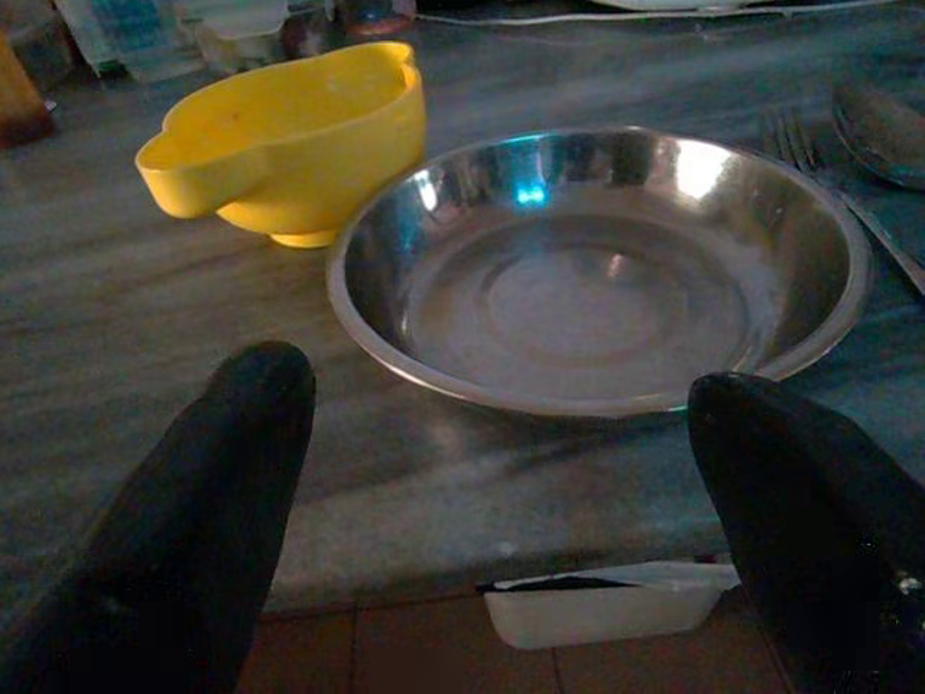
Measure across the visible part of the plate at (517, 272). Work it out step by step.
Physical size ≈ 15.6 cm
Edge pixels: (327, 272), (872, 272)
Apparent size = 872 - 327 = 545 px
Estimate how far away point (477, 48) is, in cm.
44.3
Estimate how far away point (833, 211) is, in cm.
18.1
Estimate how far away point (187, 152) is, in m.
0.229
